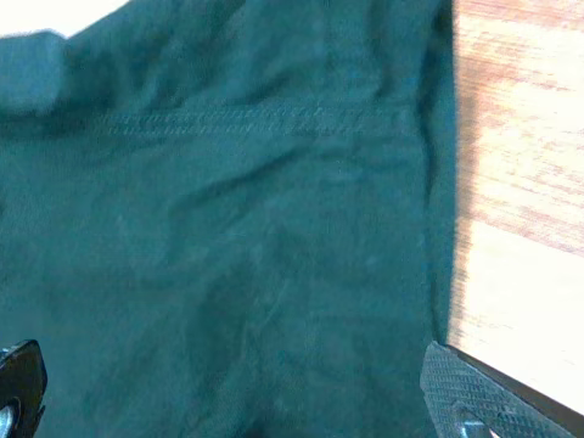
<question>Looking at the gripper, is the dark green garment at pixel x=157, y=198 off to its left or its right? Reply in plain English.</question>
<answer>In the photo, the dark green garment is found to the left of the gripper.</answer>
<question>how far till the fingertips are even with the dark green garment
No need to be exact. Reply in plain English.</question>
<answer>Counting only the direction the gripper points, the dark green garment is ahead of the jaw tips by 12 centimetres.</answer>
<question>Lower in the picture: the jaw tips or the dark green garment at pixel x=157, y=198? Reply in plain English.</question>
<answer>The jaw tips are lower in the picture.</answer>
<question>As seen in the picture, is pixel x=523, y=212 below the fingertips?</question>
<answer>No.</answer>
